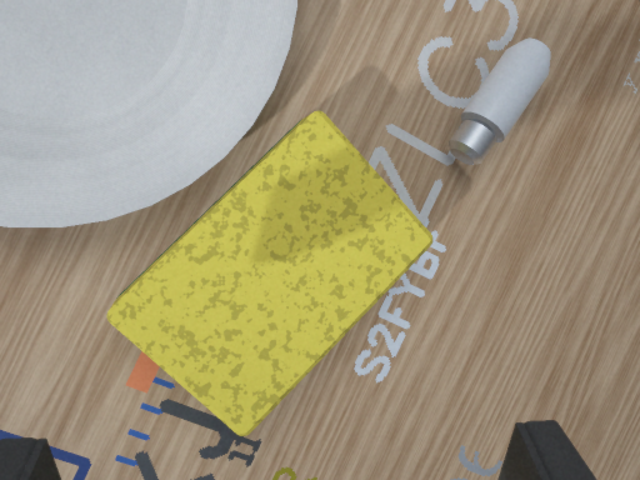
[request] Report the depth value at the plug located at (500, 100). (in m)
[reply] Around 0.198m.
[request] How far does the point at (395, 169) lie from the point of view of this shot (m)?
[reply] The point at (395, 169) sits about 0.210m away.
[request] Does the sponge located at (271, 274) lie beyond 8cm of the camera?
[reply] yes
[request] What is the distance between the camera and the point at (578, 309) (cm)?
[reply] Around 23.6cm.
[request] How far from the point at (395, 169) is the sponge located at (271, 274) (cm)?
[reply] About 6.9cm, straight-line.
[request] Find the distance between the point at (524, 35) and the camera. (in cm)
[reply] 21.8cm or so.
